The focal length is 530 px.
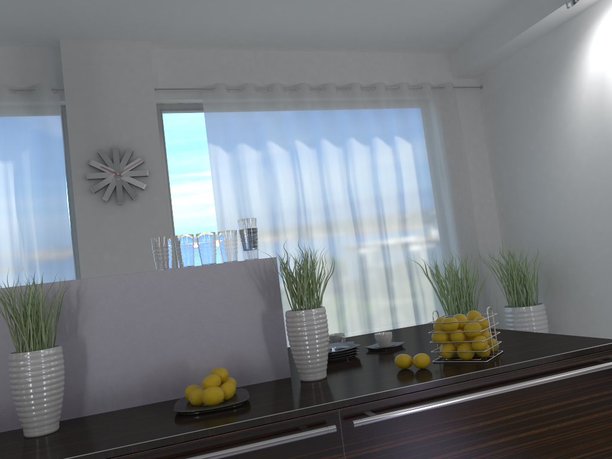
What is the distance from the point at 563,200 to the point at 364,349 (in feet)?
11.7

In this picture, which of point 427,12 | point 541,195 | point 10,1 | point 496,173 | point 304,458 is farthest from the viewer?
point 496,173

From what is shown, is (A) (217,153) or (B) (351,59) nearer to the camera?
(A) (217,153)

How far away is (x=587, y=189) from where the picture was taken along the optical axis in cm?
478

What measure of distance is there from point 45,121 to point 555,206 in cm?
474

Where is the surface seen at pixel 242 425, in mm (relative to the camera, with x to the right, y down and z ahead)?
(-169, 524, 1419)

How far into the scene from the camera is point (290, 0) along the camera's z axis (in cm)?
443

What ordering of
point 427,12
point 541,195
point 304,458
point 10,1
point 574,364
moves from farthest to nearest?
point 541,195 → point 427,12 → point 10,1 → point 574,364 → point 304,458

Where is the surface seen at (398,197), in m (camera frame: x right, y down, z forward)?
(0.96, -0.33, 5.48)

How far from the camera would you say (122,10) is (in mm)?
4257

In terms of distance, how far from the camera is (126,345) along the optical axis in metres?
1.79

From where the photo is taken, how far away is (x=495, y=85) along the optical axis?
5799mm

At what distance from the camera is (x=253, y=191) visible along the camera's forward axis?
5057 millimetres

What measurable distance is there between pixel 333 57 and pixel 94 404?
4.61 meters

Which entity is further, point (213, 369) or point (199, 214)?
point (199, 214)

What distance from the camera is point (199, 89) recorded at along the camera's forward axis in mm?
5002

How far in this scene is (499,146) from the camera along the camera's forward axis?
5834mm

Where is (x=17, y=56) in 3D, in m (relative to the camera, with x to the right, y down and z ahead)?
(-2.51, -1.50, 4.61)

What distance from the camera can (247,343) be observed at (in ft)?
6.30

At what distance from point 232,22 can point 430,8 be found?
1.81 m

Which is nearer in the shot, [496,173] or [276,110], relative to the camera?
[276,110]

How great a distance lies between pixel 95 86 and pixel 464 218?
12.7 feet

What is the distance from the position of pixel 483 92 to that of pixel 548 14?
55.6 inches
